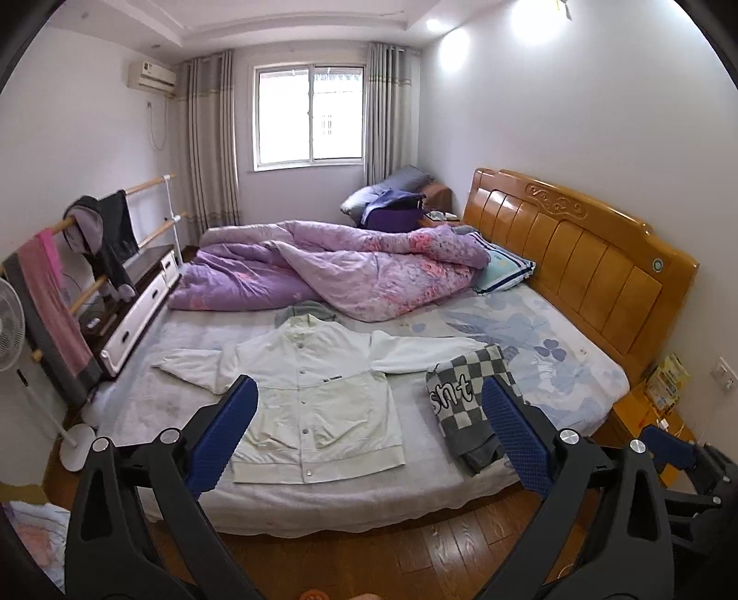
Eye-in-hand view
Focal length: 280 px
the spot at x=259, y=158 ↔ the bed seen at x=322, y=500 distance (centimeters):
363
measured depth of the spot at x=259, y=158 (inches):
121
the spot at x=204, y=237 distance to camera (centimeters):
162
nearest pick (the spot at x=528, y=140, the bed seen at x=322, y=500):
bed seen at x=322, y=500
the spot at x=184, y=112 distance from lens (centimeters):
232
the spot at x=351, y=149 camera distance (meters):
3.27
